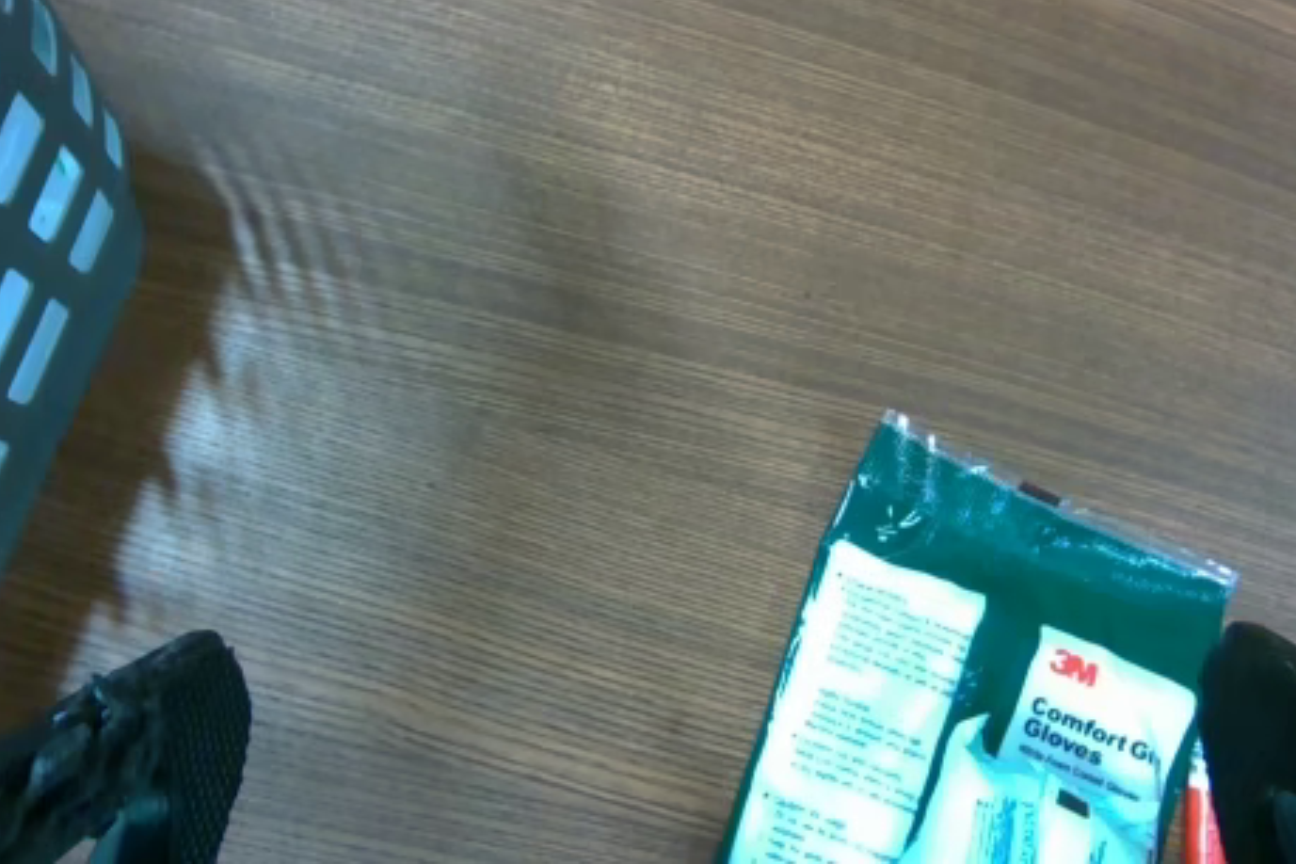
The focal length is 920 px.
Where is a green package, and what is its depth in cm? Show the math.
Position in the image: (978, 727)
Opposite edges: (794, 632), (1186, 761)
Apparent size = sqrt((1186 - 794)^2 + (761 - 632)^2) = 413 px
Actual size: about 13.3 cm
Distance from the camera = focal length * actual size / apparent size = 920 * 13.3 / 413 = 29.6 cm
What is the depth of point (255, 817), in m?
0.255
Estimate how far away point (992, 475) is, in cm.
31.8
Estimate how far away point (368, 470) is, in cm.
28.7
